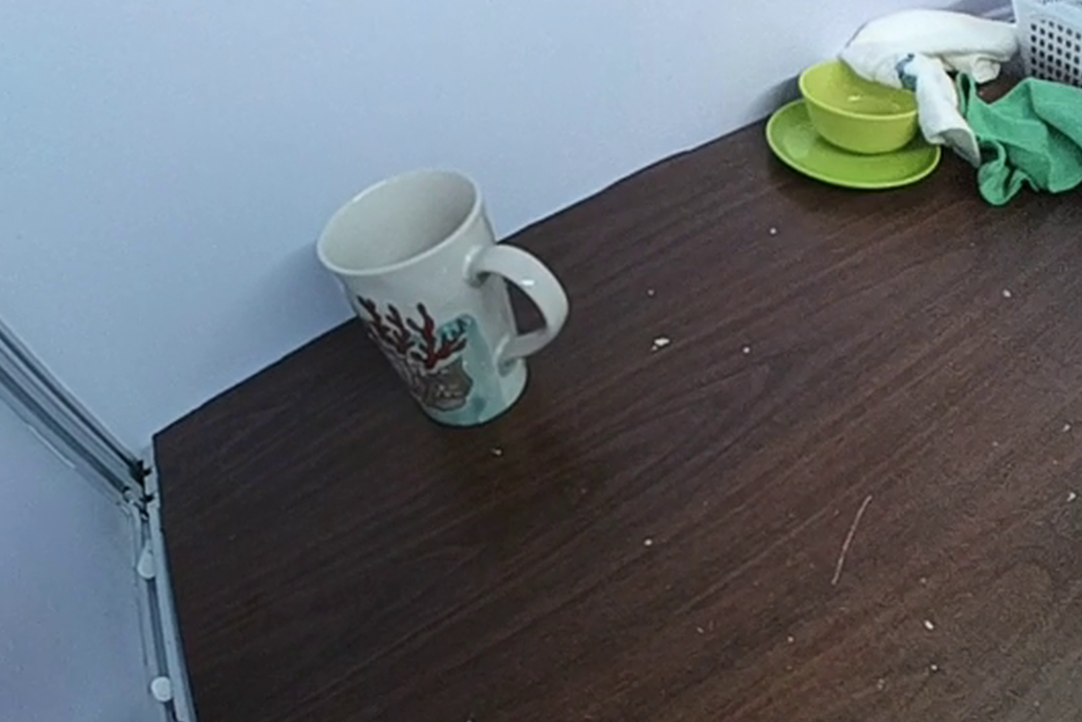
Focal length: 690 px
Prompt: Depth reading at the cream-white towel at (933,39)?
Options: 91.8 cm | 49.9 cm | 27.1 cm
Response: 49.9 cm

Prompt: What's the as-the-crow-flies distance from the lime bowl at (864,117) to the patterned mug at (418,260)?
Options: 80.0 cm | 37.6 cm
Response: 37.6 cm

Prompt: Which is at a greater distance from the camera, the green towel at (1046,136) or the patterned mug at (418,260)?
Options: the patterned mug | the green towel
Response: the green towel

